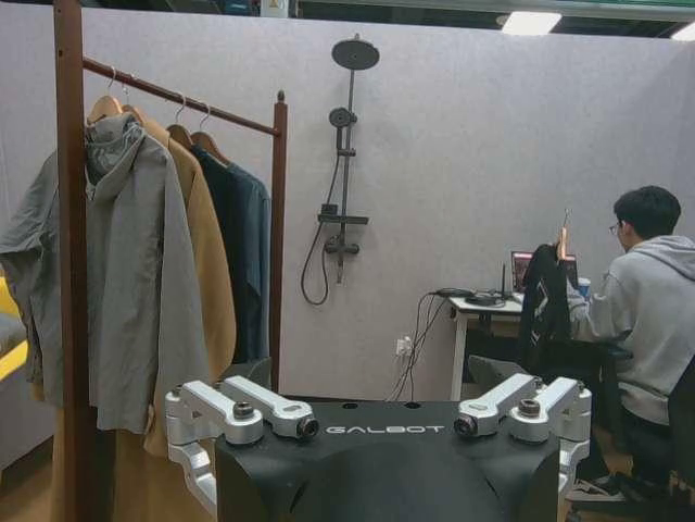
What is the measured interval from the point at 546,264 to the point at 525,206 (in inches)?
36.88

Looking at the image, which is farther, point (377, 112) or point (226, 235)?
point (377, 112)

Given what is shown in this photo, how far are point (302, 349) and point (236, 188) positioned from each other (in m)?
1.558

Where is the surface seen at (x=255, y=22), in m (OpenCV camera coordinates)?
(-0.507, -1.332, 2.310)

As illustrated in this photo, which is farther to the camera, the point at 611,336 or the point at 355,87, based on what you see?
the point at 355,87

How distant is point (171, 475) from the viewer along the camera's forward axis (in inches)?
39.15

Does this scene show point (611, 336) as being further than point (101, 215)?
Yes

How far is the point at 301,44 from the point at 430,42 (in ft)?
2.299

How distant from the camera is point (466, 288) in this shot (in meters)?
2.419

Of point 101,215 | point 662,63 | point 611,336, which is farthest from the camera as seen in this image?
point 662,63

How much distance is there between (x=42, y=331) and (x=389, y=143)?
72.92 inches

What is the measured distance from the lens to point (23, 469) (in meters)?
1.772

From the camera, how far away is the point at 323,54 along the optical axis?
2.318 m

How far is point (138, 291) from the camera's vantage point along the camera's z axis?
35.35 inches

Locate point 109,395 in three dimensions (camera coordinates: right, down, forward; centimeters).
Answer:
(-51.3, 27.4, 90.8)

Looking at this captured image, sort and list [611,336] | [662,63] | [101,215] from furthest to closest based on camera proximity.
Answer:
[662,63]
[611,336]
[101,215]

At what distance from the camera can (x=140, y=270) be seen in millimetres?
891

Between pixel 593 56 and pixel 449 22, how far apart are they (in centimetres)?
239.7

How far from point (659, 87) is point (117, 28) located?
2.972m

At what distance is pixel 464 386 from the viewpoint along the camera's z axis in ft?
7.361

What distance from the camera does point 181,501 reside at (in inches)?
39.49

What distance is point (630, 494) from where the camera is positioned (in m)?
1.674

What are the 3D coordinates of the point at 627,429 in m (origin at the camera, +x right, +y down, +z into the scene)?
(0.942, 0.548, 1.435)
